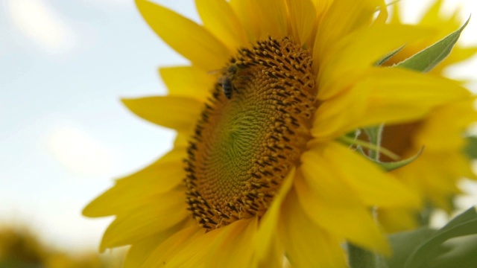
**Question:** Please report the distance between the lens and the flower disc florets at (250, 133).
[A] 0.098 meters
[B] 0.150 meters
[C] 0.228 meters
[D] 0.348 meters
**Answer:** D

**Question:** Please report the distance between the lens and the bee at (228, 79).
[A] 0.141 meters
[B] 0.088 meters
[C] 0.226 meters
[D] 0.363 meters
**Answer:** D

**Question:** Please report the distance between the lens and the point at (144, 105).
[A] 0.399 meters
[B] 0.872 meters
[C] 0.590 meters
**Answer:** A

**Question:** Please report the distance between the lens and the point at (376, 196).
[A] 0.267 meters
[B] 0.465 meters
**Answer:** A

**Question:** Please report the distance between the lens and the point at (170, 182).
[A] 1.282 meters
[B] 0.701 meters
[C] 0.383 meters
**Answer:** C

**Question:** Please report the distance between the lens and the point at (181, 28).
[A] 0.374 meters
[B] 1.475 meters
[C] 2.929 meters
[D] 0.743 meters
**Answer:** A

